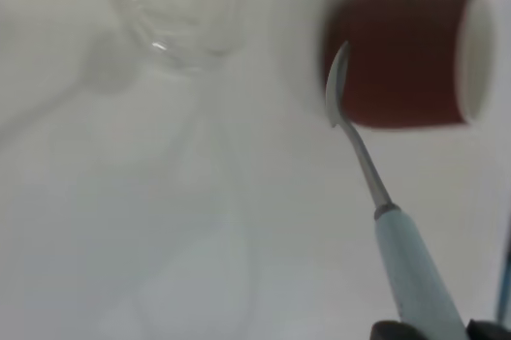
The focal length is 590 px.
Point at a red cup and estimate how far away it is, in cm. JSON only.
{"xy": [419, 68], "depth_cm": 35.6}
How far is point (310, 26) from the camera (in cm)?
37.8
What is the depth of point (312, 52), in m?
0.385
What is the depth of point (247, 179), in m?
0.351
